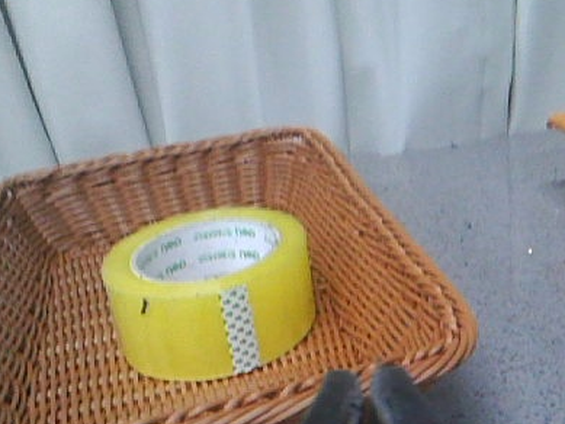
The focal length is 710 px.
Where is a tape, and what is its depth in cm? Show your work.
Location: (211, 286)
Endpoints: (112, 313), (310, 275)
Span in pixels = √((310 − 112)² + (313 − 275)²) = 202 px
True span ≈ 10.3 cm
Distance from the camera = focal length × true span / span in pixels = 710 × 10.3 / 202 = 36.2 cm
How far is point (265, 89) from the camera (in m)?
0.651
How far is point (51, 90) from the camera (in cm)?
60.8
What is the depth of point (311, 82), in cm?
66.3
